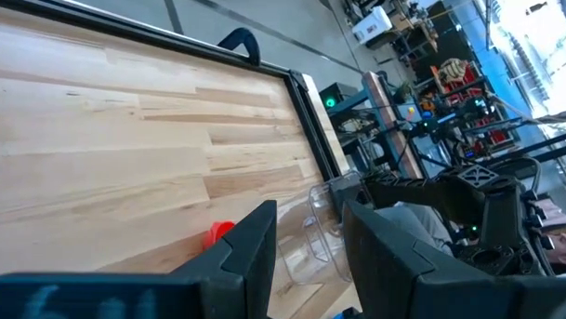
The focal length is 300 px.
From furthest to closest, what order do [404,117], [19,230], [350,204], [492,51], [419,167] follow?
[492,51], [404,117], [419,167], [19,230], [350,204]

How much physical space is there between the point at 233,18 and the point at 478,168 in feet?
8.398

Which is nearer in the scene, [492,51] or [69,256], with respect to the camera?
[69,256]

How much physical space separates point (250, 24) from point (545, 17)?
444.7 cm

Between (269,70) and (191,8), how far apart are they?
1.746 meters

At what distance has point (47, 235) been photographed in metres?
0.299

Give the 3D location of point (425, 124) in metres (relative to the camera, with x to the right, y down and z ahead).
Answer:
(0.856, -0.213, 1.799)

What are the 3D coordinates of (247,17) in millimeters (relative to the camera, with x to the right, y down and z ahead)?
(-323, -1303, 2764)

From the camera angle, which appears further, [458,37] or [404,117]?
[458,37]

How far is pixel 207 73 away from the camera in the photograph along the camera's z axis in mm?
592

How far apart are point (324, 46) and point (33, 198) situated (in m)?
4.224

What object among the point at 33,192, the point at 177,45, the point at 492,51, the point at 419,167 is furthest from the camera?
the point at 492,51

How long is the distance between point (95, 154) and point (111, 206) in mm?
67

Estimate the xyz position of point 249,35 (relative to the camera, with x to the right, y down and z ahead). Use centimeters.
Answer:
(-7.6, -28.2, 68.8)

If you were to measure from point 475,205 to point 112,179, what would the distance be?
48.2 centimetres

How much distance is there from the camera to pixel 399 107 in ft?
6.139

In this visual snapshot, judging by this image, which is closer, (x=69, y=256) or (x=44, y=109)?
(x=69, y=256)

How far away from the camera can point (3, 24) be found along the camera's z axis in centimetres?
34.6

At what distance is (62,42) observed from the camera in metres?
0.389

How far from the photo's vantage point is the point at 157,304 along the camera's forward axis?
0.116 feet

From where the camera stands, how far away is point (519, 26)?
14.573 feet

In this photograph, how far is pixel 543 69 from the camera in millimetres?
4343

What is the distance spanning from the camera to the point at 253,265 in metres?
0.062
